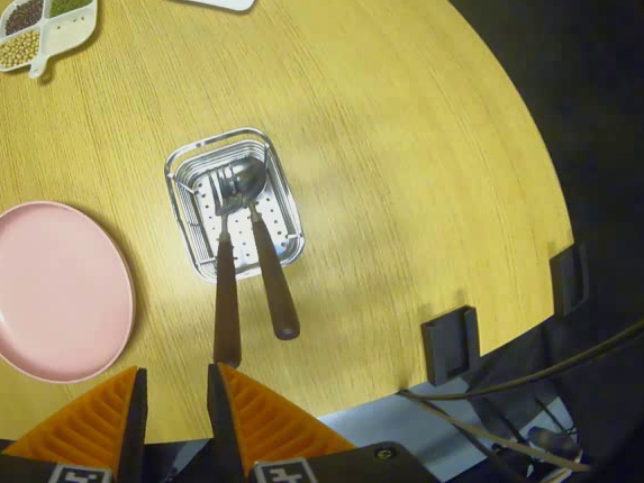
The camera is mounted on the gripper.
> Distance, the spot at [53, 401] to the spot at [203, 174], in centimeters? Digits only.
32.2
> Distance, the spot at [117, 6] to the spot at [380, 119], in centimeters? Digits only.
35.0
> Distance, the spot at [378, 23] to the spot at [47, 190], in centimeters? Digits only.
43.5
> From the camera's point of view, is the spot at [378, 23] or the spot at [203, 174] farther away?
spot at [378, 23]
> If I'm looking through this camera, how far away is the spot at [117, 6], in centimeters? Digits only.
30.0
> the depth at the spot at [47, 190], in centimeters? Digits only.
28.4
